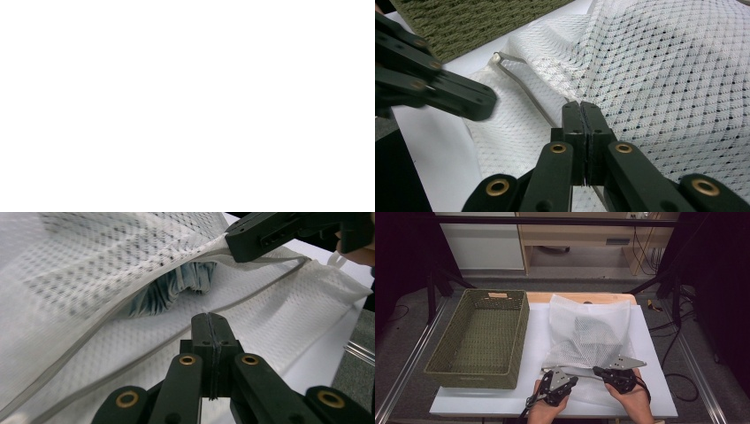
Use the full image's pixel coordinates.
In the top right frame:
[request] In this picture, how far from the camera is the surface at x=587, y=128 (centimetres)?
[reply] Depth: 8.7 centimetres.
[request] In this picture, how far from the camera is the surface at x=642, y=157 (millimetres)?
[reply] Close to 64 millimetres.
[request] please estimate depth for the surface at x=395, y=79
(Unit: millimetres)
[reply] Roughly 110 millimetres from the viewpoint.
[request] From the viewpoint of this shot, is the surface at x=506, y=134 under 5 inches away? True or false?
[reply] False.
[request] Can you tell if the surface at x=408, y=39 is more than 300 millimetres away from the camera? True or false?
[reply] False.
